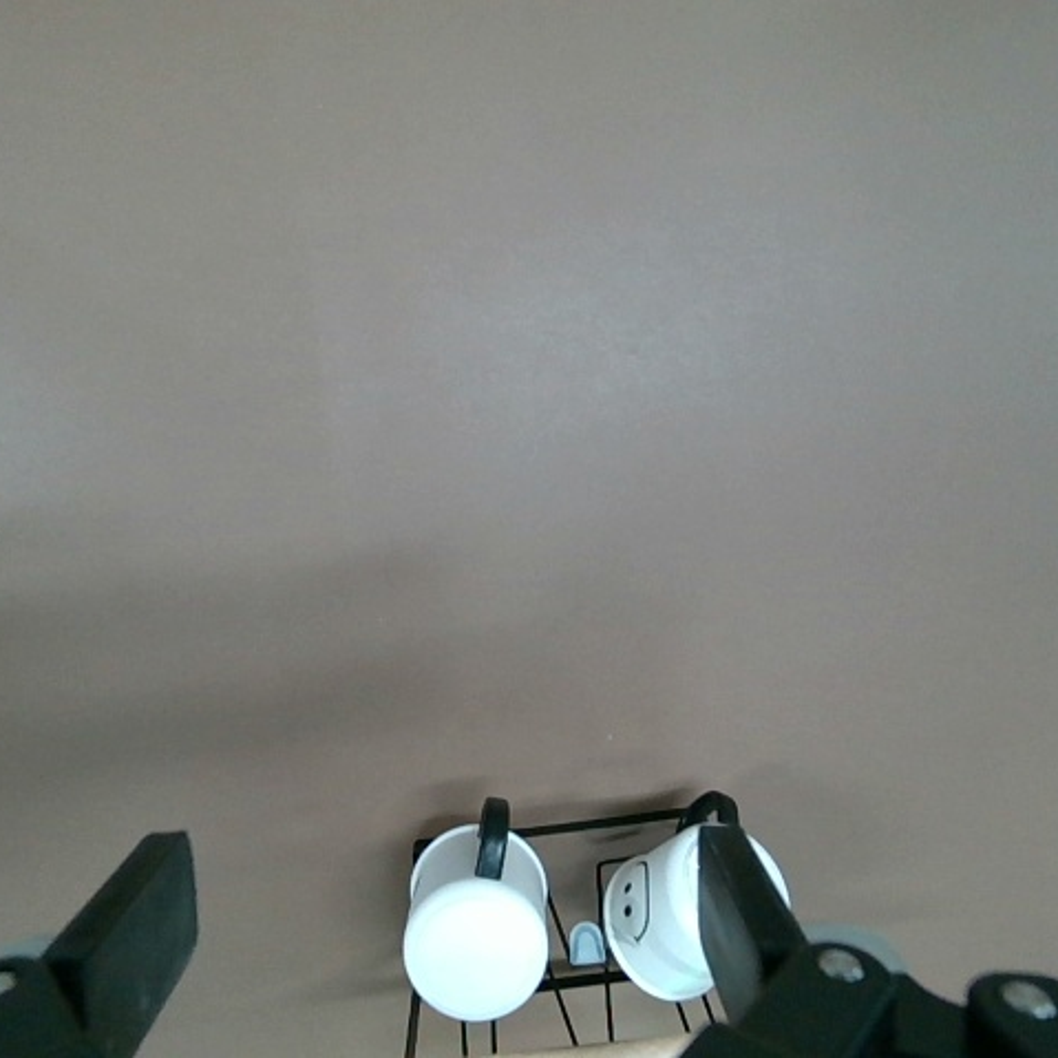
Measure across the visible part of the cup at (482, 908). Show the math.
Real span ≈ 8.1 cm
Endpoints: (411, 908), (544, 908)
Apparent span = 544 - 411 = 133 px
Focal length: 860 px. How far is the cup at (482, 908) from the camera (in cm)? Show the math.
Depth = focal length · real span / apparent span = 860 · 8.1 / 133 = 52.4 cm
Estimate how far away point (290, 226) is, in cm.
59.0
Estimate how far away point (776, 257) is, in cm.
60.2
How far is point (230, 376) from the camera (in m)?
0.603
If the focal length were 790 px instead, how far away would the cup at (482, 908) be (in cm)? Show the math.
Depth = focal length · real span / apparent span = 790 · 8.1 / 133 = 48.1 cm
